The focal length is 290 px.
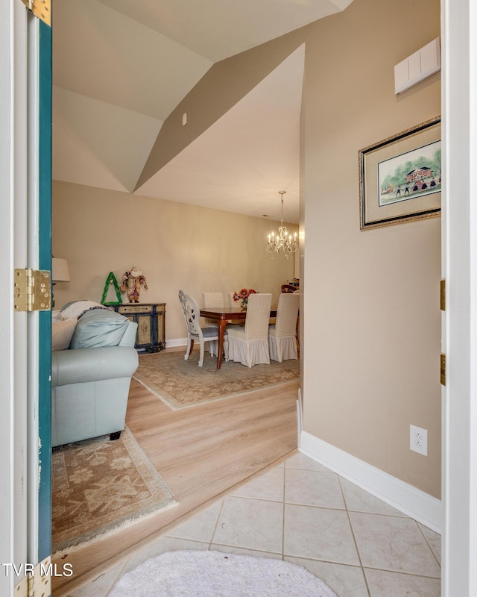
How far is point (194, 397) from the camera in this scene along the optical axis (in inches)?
111

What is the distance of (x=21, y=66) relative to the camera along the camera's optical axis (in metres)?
0.73

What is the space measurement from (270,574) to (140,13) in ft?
13.3

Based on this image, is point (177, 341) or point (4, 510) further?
point (177, 341)

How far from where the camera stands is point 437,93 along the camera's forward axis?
1253 millimetres

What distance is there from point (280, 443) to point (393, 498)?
751mm

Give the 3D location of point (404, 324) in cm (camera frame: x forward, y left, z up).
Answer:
(138, -80, -12)

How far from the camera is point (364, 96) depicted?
5.08 feet

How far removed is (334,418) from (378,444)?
278 millimetres

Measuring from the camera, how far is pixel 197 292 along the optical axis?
5941 millimetres

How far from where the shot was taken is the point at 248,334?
154 inches

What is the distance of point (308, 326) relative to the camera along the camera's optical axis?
1.90m

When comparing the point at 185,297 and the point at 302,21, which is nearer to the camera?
the point at 302,21

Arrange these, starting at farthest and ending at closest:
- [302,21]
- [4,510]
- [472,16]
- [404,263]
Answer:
[302,21] > [404,263] > [4,510] > [472,16]

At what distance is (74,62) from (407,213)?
12.7 feet

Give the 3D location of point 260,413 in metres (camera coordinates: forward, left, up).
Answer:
(2.49, -0.19, -0.99)

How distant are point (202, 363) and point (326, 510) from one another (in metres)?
2.77

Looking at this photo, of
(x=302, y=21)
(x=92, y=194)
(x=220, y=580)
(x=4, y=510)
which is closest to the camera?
(x=4, y=510)

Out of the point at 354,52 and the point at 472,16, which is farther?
the point at 354,52

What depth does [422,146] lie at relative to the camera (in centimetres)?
130

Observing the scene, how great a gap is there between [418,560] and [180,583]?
905mm

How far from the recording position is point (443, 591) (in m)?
0.64

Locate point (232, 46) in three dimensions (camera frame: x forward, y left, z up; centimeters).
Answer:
(270, 5, 237)
